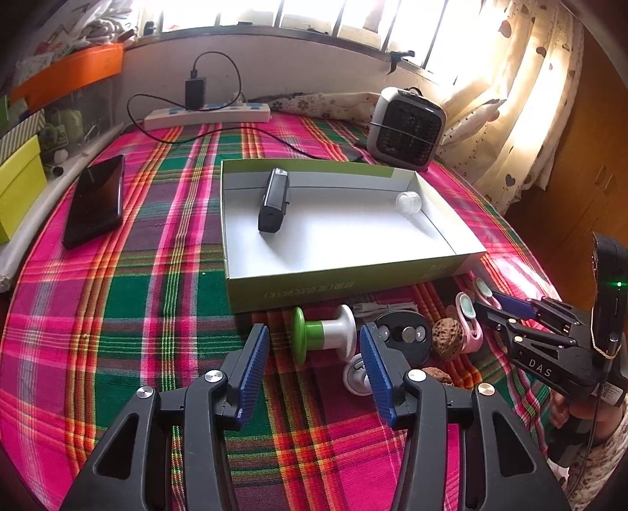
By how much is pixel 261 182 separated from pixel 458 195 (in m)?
0.348

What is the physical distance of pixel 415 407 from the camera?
6.4 cm

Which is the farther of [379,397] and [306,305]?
[306,305]

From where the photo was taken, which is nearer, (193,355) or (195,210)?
(193,355)

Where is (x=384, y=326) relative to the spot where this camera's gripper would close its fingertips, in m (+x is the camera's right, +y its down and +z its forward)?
(0.045, 0.002, 0.014)

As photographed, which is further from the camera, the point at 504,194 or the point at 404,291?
the point at 504,194

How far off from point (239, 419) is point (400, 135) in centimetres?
40.3

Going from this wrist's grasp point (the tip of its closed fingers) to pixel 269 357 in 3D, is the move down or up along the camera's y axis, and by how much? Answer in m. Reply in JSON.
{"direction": "down", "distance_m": 0.019}

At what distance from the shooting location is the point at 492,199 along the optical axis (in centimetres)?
75.8

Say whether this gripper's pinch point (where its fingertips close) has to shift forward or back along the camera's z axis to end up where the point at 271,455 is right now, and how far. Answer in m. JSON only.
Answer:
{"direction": "back", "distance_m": 0.032}

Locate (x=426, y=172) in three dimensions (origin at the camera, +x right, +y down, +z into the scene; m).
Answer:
(0.214, -0.180, 0.400)

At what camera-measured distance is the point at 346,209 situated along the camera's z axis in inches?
9.66

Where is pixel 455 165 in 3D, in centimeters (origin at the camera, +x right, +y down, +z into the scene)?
(49.5, -35.6, 68.5)

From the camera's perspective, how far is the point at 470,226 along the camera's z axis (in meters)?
0.302

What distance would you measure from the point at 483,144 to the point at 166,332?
939 millimetres

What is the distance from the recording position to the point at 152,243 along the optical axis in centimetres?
17.0

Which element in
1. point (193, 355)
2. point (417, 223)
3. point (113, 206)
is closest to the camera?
point (193, 355)

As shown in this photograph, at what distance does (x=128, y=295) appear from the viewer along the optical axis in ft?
0.446

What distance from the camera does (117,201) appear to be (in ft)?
0.583

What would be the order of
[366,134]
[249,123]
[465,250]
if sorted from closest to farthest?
[465,250]
[249,123]
[366,134]

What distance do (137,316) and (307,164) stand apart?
0.689 feet

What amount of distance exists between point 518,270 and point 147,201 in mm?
489

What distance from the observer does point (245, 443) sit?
0.328 ft

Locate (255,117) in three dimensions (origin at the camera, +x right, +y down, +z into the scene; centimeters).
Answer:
(-11.1, -28.6, 39.0)

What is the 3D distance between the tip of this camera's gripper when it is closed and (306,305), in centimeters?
3.6

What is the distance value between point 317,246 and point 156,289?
5.18 inches

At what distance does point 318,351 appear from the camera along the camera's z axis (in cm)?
14.4
